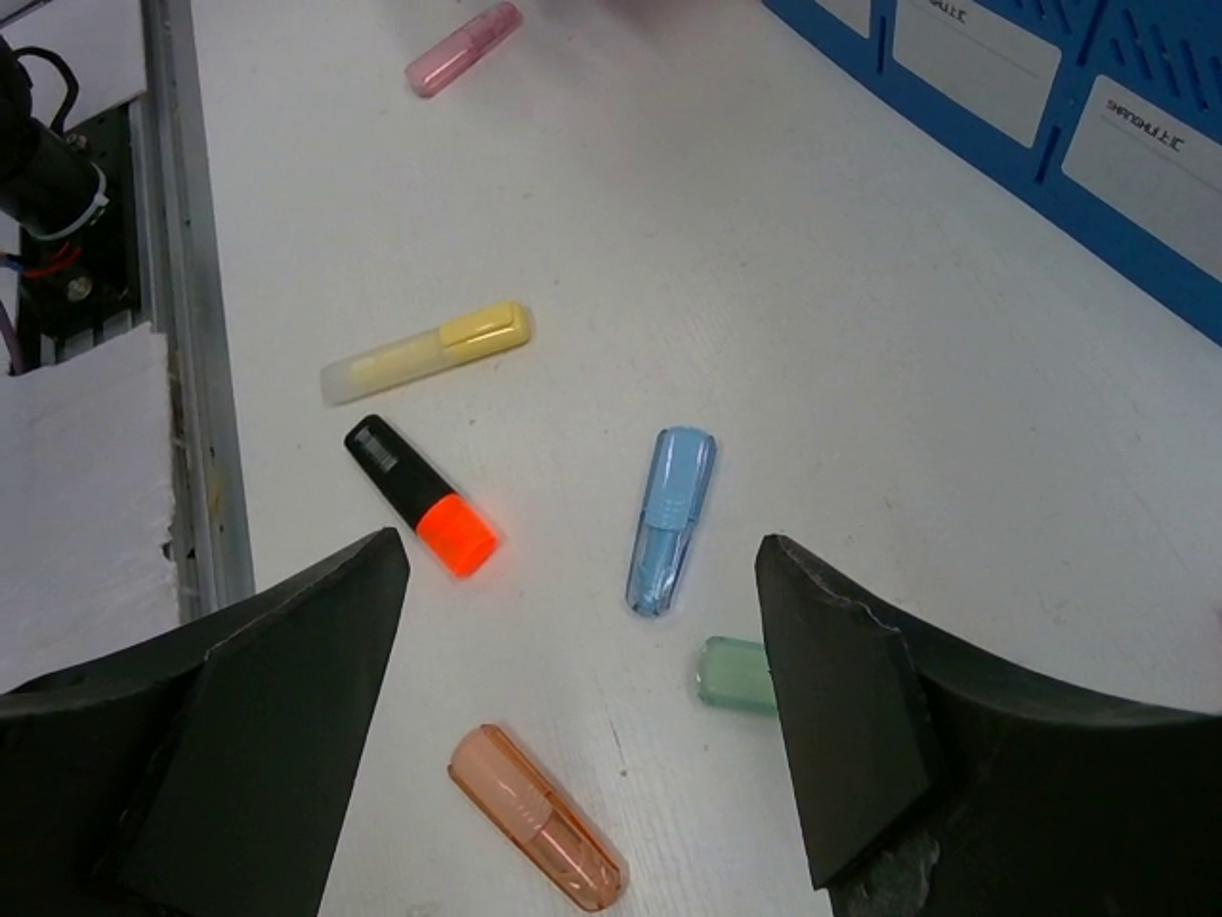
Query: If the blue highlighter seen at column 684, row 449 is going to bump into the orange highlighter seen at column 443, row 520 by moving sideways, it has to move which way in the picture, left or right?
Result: Left
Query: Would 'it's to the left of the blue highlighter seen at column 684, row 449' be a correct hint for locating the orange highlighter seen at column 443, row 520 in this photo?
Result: Yes
